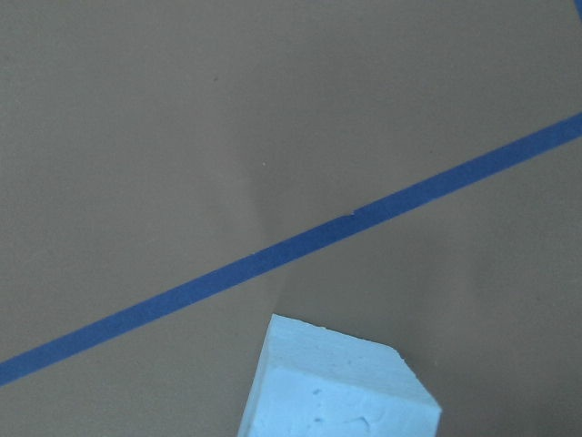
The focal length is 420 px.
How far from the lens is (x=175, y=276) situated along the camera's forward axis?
0.187m

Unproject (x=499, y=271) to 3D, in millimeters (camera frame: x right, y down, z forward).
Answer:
(94, 23, 190)

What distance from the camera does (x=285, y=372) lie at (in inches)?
5.20

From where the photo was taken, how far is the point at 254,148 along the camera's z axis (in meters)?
0.184

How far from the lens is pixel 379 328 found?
0.190 meters

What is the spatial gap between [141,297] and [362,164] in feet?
0.373

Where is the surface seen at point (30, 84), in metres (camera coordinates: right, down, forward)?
(-0.112, -0.058, 0.180)

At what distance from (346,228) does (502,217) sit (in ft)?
0.229

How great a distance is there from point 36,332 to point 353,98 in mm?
174

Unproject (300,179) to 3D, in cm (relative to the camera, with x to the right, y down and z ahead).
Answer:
(0.4, -1.8, 18.5)

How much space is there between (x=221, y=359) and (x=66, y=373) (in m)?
0.069

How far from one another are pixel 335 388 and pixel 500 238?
0.107 m

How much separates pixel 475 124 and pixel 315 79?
0.073 metres

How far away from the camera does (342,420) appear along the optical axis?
5.26 inches

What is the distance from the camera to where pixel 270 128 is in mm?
184

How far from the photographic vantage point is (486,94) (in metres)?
0.185

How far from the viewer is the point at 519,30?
0.603 feet

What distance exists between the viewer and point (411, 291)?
0.189 metres
